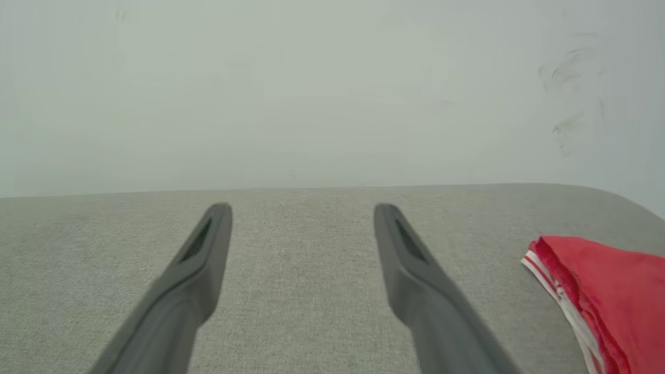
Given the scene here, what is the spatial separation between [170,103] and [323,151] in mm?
302

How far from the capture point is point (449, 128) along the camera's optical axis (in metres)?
0.653

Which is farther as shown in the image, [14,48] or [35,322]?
[14,48]

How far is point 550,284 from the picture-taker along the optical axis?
299 mm

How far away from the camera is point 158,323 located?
6.6 centimetres

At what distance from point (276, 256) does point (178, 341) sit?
0.895 feet

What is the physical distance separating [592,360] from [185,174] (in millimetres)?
682

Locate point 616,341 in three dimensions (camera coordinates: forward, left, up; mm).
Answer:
(208, -158, -86)

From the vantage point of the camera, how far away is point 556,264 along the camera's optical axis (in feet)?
0.956

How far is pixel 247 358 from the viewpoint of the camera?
236 millimetres

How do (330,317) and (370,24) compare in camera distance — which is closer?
(330,317)

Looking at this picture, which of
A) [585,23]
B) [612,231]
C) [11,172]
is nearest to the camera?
[612,231]

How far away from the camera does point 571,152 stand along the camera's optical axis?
662 mm

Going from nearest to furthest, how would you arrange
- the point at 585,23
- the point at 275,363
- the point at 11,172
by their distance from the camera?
1. the point at 275,363
2. the point at 585,23
3. the point at 11,172

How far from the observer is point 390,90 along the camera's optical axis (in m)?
0.630

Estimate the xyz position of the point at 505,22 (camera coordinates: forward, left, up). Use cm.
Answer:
(58.1, -26.4, 25.4)

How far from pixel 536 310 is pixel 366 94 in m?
0.446

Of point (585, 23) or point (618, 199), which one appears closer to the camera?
point (618, 199)

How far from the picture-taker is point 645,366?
0.644 ft

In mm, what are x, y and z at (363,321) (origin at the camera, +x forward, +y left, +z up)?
(265, -22, -98)

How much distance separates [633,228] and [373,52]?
419 mm

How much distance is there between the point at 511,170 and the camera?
0.680 m

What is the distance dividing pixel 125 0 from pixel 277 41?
0.272 meters
